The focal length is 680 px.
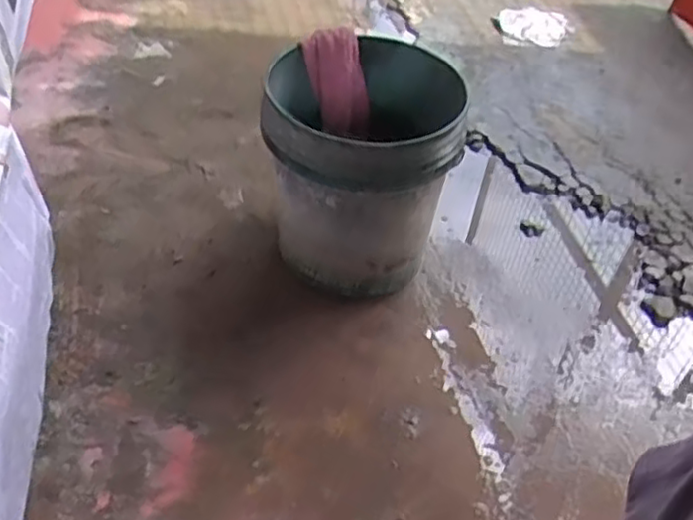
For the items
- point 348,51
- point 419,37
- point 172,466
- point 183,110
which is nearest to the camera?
point 172,466

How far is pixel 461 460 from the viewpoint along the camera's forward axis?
95.2cm

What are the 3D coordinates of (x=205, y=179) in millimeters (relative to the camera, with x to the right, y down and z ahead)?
(-279, -160, 1351)

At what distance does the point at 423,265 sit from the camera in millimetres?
1233

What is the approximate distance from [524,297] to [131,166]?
2.646ft

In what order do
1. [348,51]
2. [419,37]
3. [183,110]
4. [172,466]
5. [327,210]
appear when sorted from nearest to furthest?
[172,466]
[327,210]
[348,51]
[183,110]
[419,37]

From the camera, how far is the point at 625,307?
1.191 m

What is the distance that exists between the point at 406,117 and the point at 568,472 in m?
0.588

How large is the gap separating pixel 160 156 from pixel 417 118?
585 millimetres

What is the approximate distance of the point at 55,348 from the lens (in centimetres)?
104.1

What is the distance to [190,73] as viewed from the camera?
1.562 meters

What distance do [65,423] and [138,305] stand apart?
8.94 inches

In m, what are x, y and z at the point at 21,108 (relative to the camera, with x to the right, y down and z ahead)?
(-0.726, -0.337, 1.510)

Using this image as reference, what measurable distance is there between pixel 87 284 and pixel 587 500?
32.79 inches

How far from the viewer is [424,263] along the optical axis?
1.238m

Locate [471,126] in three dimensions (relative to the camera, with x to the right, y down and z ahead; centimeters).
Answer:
(28.5, -30.4, 156.0)

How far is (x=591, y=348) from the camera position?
1123 millimetres

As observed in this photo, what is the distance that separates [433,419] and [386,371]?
0.341 ft

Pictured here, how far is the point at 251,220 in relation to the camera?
1290 millimetres

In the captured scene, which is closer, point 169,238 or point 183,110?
point 169,238

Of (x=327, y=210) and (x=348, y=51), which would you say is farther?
(x=348, y=51)

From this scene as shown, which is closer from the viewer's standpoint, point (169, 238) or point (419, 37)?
point (169, 238)

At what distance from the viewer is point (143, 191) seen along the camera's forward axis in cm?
131.0
